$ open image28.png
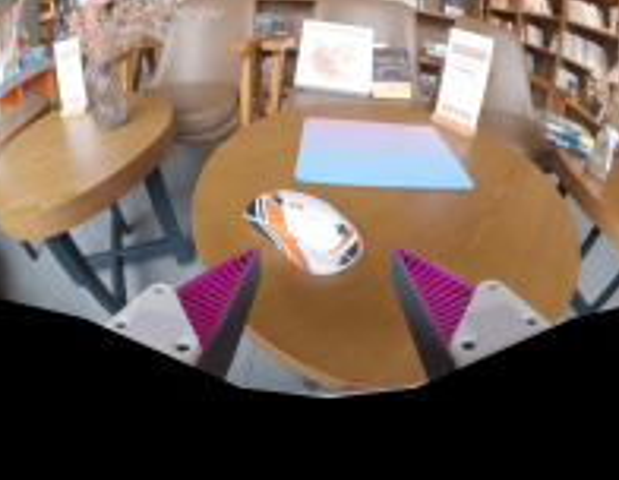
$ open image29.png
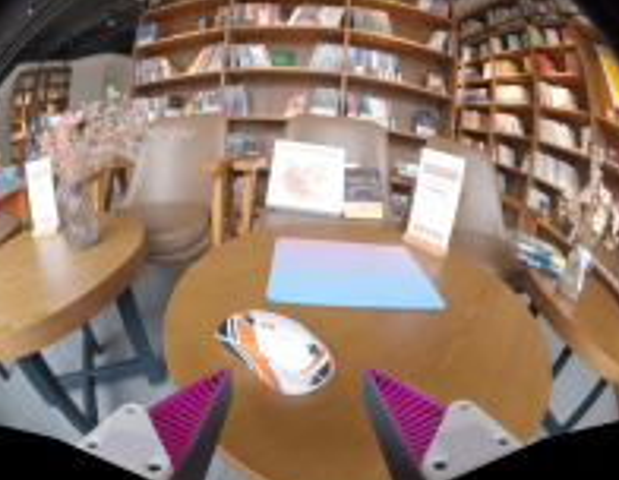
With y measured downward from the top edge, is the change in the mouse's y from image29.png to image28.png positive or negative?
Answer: Negative
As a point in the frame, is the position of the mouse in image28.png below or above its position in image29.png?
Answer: Above
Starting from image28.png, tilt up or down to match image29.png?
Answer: Up
